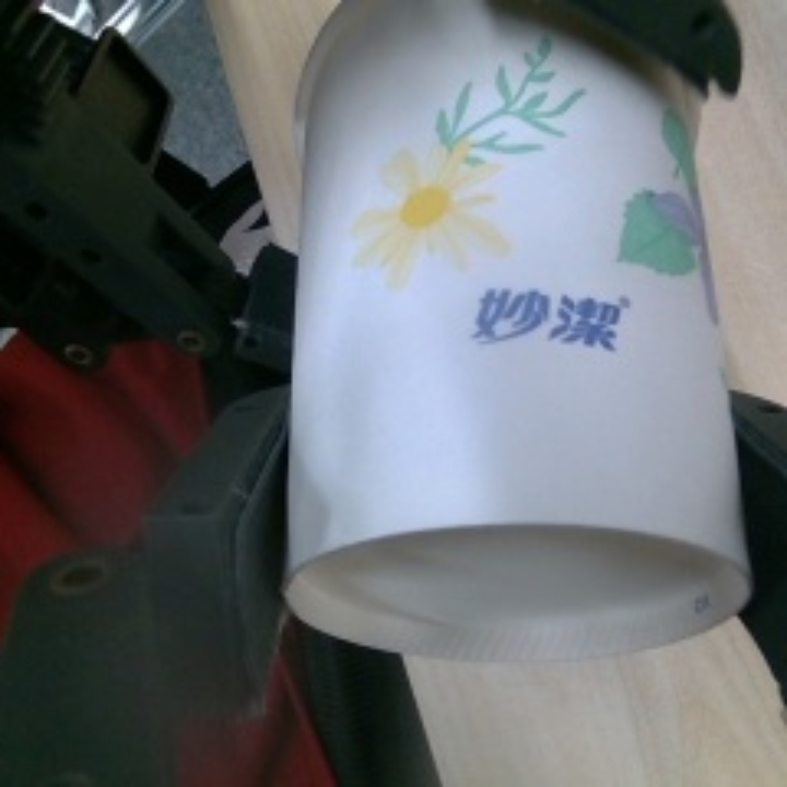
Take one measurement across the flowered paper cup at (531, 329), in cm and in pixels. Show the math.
Real span ≈ 4.6 cm
Edge pixels: (296, 329), (716, 329)
Apparent span = 716 − 296 = 420 px
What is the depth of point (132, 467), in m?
0.30
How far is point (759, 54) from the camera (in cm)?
15.8
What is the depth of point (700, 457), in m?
0.07
